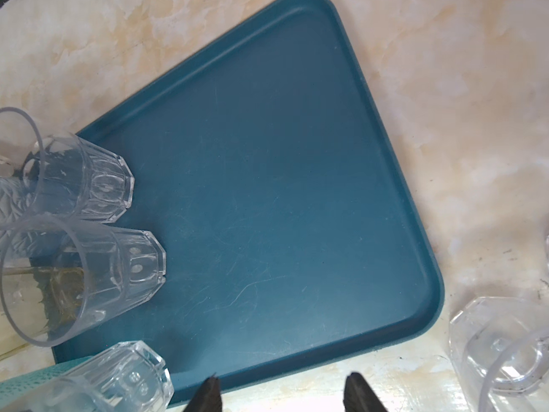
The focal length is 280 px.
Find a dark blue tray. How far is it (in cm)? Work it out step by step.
Pixel: (272, 199)
Opposite edges: (156, 79), (272, 377)
Span in pixels = sqrt((272 - 156)^2 + (377 - 79)^2) = 320 px
Actual span ≈ 28.2 cm
Distance from the camera = focal length * actual span / span in pixels = 280 * 28.2 / 320 = 24.7 cm
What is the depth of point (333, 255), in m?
0.23
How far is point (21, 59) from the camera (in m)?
0.34
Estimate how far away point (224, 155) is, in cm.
26.2
